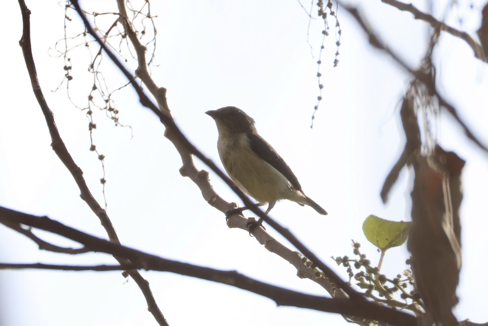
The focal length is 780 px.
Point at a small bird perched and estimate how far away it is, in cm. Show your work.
Location: (255, 161)
Edge pixels: (210, 110), (322, 214)
Apparent span = sqrt((322 - 210)^2 + (214 - 110)^2) = 153 px
Physical span: about 8.0 cm
Distance from the camera = focal length * physical span / apparent span = 780 * 8.0 / 153 = 40.8 cm
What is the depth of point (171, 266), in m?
0.19
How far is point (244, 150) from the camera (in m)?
0.41
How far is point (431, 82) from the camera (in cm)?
18.4
